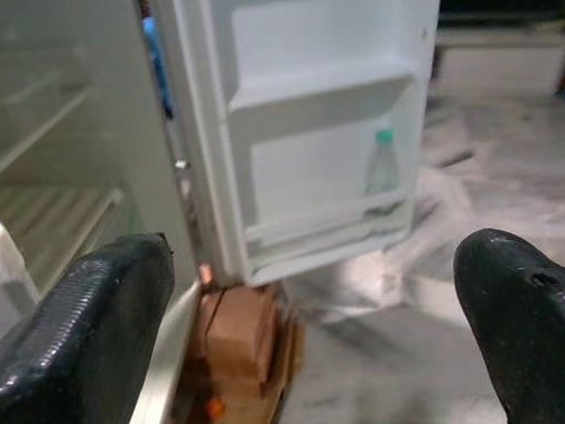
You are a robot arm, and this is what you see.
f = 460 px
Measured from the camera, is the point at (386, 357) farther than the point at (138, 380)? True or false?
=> True
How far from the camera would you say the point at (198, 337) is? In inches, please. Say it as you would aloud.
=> Thirty-four inches
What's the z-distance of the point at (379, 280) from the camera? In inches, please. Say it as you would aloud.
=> Forty-eight inches
